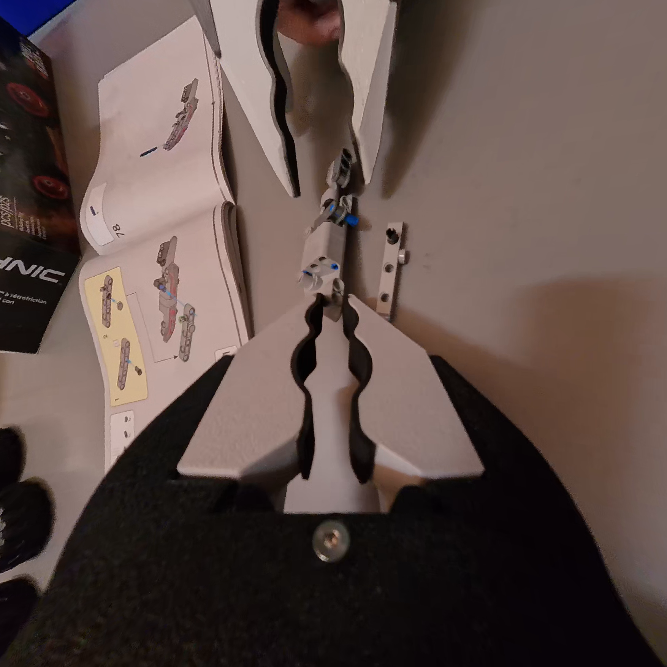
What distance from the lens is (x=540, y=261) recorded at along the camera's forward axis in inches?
5.73

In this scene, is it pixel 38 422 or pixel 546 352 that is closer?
pixel 546 352

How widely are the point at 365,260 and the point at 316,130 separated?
0.099 meters

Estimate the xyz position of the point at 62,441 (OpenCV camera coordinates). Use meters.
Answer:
(-0.205, 0.081, 0.233)

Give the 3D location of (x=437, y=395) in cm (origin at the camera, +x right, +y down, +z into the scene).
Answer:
(2.8, 1.7, 8.2)

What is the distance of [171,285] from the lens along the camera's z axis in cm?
20.1

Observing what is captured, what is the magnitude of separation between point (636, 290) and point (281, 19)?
0.747 ft

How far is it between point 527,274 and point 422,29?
16.6cm

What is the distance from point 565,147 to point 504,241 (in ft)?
0.177

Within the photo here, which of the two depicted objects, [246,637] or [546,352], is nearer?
[246,637]

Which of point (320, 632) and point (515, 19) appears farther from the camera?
point (515, 19)

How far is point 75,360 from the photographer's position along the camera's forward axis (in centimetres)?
24.2

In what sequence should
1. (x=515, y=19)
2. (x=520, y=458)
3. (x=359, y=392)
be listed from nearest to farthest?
(x=520, y=458) → (x=359, y=392) → (x=515, y=19)

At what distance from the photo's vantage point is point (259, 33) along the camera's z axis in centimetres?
12.9

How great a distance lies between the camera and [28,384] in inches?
10.08

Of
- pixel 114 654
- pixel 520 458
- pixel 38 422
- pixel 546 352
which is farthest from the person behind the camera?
pixel 38 422

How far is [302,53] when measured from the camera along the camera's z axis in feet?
0.700

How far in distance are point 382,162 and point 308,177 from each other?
0.048 metres

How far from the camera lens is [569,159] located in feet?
0.485

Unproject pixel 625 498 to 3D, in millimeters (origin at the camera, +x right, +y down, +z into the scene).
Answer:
(117, 66, 123)

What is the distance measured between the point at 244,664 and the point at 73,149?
1.324ft

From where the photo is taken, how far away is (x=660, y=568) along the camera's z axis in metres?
0.117

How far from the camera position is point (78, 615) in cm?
4.4
